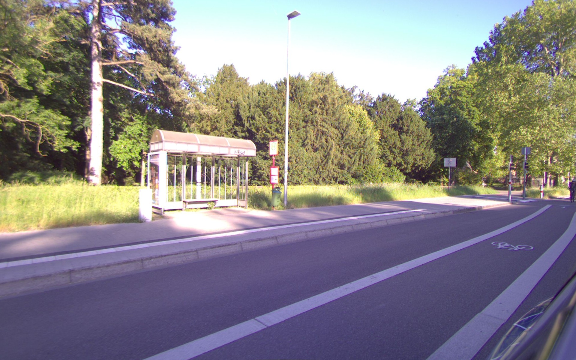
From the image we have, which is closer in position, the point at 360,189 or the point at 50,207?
the point at 50,207

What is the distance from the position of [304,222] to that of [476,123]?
74.0 meters

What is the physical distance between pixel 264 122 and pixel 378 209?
89.9 feet

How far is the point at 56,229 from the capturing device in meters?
7.48

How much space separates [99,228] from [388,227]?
817 centimetres

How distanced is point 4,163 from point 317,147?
33.2 metres

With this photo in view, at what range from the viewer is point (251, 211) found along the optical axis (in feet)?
38.3

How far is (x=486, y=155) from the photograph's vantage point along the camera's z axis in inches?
2855

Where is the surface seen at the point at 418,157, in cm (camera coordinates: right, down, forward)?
(2122, -281, 4699)

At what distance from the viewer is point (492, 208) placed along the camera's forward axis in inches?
645

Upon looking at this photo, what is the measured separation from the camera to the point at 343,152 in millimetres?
42835

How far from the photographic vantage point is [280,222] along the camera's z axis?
355 inches

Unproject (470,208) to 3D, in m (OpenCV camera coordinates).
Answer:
(9.85, 1.64, 15.71)

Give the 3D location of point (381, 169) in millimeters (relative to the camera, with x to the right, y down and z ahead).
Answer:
(13838, -910, 42200)

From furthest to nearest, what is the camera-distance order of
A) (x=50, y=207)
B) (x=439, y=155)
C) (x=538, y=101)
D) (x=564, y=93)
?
1. (x=439, y=155)
2. (x=538, y=101)
3. (x=564, y=93)
4. (x=50, y=207)

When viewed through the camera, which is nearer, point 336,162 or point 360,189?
point 360,189

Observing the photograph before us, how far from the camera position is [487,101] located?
153 ft

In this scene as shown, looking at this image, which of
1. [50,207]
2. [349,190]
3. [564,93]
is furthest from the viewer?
[564,93]

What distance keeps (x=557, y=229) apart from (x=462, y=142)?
57.7 m

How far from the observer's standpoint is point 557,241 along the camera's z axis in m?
7.37

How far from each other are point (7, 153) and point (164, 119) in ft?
47.2

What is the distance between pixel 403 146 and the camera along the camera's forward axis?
4692cm

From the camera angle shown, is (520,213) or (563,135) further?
(563,135)
